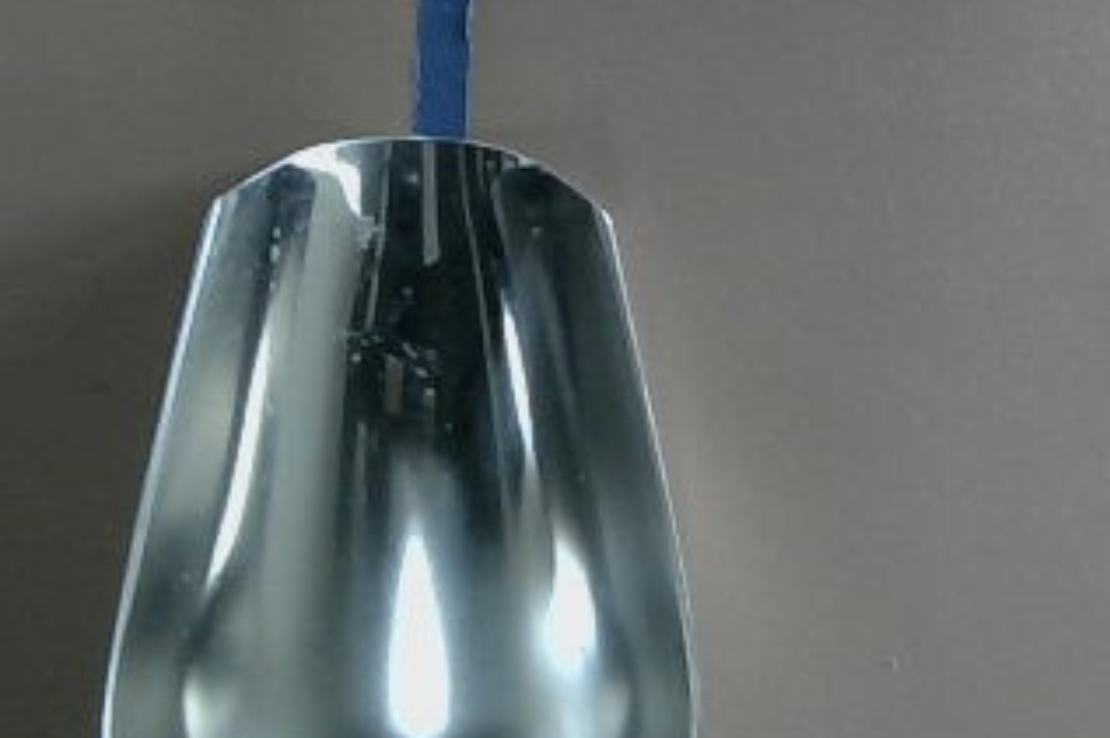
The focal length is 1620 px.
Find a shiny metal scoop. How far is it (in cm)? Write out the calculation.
Pixel: (404, 690)
Edges: (124, 601), (684, 601)
Apparent size = 684 - 124 = 560 px
Physical size ~ 9.7 cm
Depth = focal length * physical size / apparent size = 1620 * 9.7 / 560 = 28.1 cm
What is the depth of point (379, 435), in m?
0.283
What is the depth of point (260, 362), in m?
0.284
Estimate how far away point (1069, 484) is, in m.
0.310
